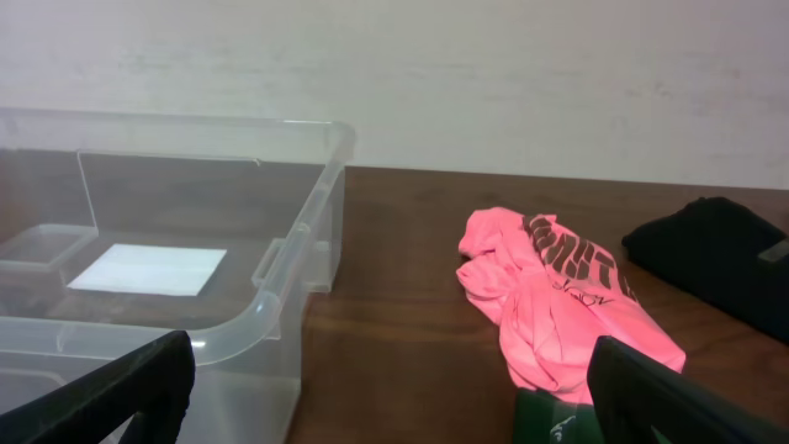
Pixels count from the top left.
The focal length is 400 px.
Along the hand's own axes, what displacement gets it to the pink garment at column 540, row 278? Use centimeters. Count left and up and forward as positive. -12.2, -10.8, 20.8
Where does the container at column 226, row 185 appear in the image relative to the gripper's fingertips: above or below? above
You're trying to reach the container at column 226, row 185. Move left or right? left
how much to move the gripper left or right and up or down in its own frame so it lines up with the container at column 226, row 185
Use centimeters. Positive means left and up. 16.8, -6.4
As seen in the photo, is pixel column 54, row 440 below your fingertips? yes
